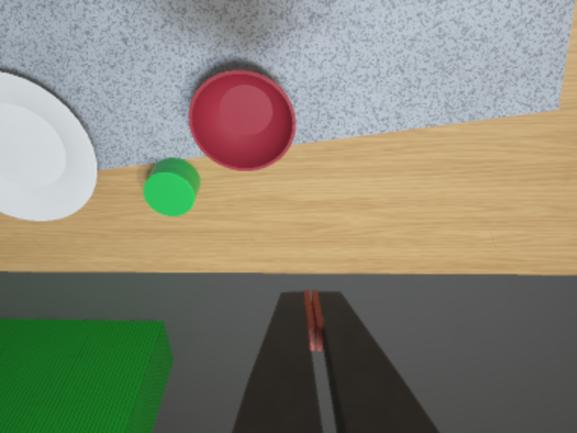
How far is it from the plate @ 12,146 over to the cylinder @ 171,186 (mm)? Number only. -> 166
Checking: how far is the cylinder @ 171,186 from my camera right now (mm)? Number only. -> 450
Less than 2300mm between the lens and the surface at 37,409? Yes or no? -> Yes
